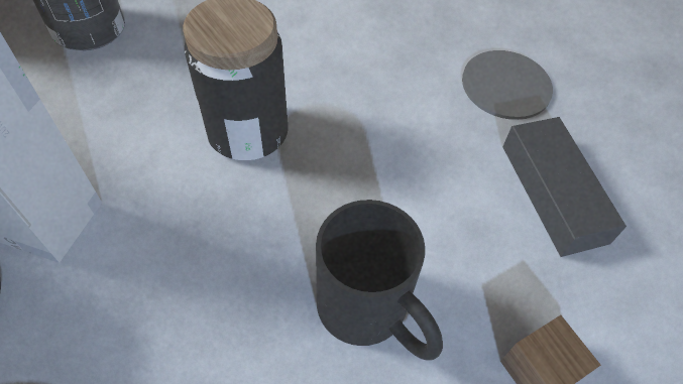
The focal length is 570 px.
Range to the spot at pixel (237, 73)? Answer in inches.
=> 15.5 in
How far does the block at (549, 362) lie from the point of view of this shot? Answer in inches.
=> 13.8 in
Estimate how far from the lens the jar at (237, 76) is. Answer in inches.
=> 15.5 in
